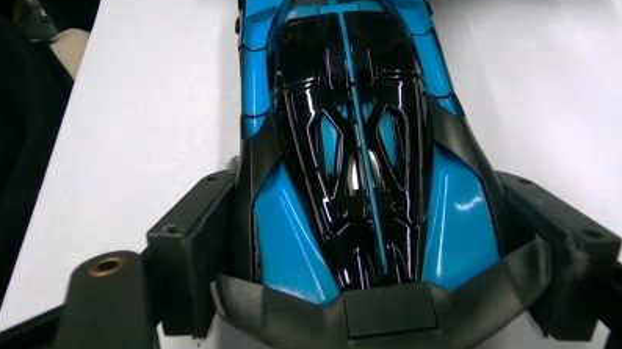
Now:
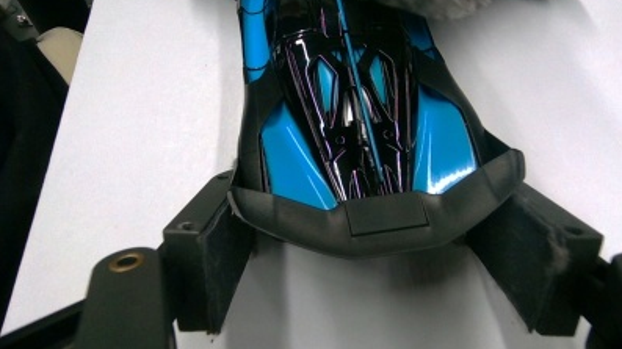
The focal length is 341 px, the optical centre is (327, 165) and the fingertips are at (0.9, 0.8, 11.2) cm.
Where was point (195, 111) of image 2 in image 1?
[193, 129]
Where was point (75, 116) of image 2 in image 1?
[75, 125]
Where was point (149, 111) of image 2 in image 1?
[148, 127]
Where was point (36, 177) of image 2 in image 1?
[39, 179]
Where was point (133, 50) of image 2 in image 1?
[135, 61]
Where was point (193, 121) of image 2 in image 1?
[190, 140]
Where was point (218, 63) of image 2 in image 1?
[220, 78]
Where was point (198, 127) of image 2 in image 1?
[195, 147]
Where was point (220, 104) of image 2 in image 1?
[219, 122]
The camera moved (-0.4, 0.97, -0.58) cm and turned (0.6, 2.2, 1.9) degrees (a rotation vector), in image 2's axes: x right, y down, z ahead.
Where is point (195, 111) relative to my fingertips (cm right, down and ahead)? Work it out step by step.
Same point in image 1: (193, 129)
Lens distortion: small
With the camera's turn undone = (193, 129) rotated by (-0.6, -2.2, -1.9) degrees = (177, 137)
Disparity in y = 137 - 111 = 26 px
Pixels from centre = 137 - 165 = -28 px
Depth = (focal length * move down - pixels from centre * move ahead) / disparity = (341 * 0.97 - (-28) * (-0.58)) / 26 = (330.77 - 16.24) / 26 = 314.53 / 26 = 12.1 cm
Right of the camera = (x - centre x) * depth / focal length = (195 - 327) * 12.1 / 341 = -4.7 cm
Down from the camera = (y - centre y) * depth / focal length = (111 - 165) * 12.1 / 341 = -1.9 cm
From the fingertips = (right, down, depth) - fingertips = (-4.7, -1.9, 12.1) - (0.9, 0.8, 11.2) = (-5.6, -2.7, 0.9) cm
Between the fingers? no
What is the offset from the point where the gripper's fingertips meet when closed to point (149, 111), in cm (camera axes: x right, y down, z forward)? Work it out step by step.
Same point in image 1: (148, 127)
Lens distortion: small
With the camera's turn undone = (148, 127) rotated by (-0.6, -2.2, -1.9) degrees = (130, 136)
Disparity in y = 136 - 111 = 25 px
Pixels from centre = 136 - 165 = -29 px
Depth = (focal length * move down - pixels from centre * move ahead) / disparity = (341 * 0.97 - (-29) * (-0.58)) / 25 = (330.77 - 16.82) / 25 = 313.95 / 25 = 12.6 cm
Right of the camera = (x - centre x) * depth / focal length = (149 - 327) * 12.6 / 341 = -6.6 cm
Down from the camera = (y - centre y) * depth / focal length = (111 - 165) * 12.6 / 341 = -2.0 cm
From the fingertips = (right, down, depth) - fingertips = (-6.6, -2.0, 12.6) - (0.9, 0.8, 11.2) = (-7.5, -2.8, 1.4) cm
Between the fingers? no
